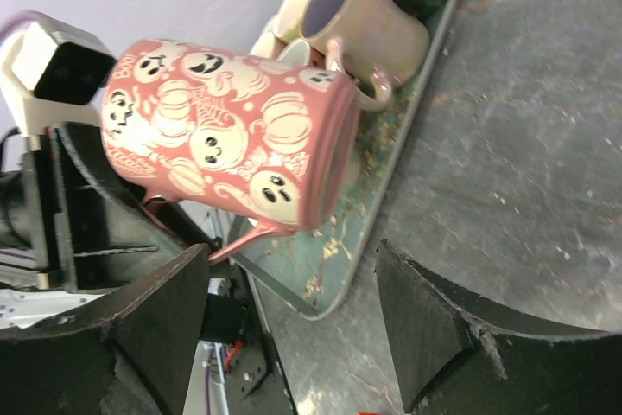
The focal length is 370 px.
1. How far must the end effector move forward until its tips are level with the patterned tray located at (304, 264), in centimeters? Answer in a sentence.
The forward offset of the patterned tray located at (304, 264) from the gripper's fingertips along the gripper's axis is 15.3 cm.
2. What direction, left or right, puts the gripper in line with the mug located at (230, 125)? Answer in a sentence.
The lateral correction needed for the mug located at (230, 125) is to the left.
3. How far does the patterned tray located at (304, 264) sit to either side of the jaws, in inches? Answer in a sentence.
Seen from the wrist camera, the patterned tray located at (304, 264) is offset from the fingertips by 0.5 in to the right.
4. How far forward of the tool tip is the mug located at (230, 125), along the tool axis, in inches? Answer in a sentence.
For the fingertips to be even with the mug located at (230, 125), the arm must advance 1.9 in.
